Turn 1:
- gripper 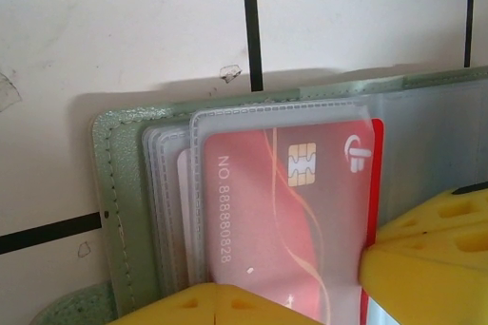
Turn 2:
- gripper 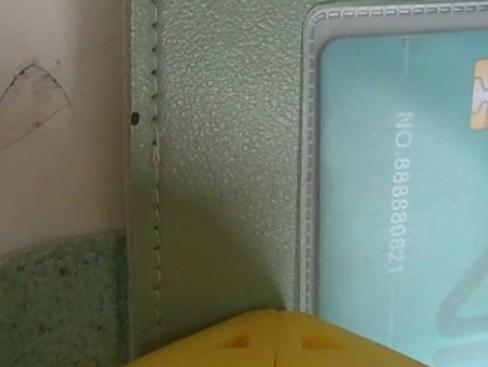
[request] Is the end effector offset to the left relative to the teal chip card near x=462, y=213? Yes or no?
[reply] Yes
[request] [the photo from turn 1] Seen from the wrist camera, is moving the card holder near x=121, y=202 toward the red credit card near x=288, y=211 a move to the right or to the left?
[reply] Right
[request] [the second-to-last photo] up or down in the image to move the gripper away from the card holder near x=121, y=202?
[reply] Down
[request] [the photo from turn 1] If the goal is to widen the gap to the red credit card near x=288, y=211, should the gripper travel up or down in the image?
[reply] Down
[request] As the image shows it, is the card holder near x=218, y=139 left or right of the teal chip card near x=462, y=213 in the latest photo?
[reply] Left
